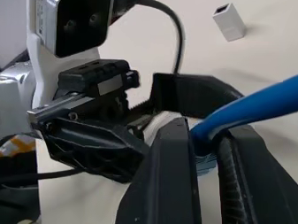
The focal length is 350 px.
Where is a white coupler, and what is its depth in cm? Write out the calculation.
Pixel: (229, 22)
Edge pixels: (219, 28), (240, 17)
Size in the image = sqrt((240 - 219)**2 + (28 - 17)**2) = 24 px
Actual size ~ 2.3 cm
Distance from the camera = focal length * actual size / size in the image = 350 * 2.3 / 24 = 33.5 cm
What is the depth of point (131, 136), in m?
0.166
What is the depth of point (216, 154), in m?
0.090
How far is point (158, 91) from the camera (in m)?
0.244
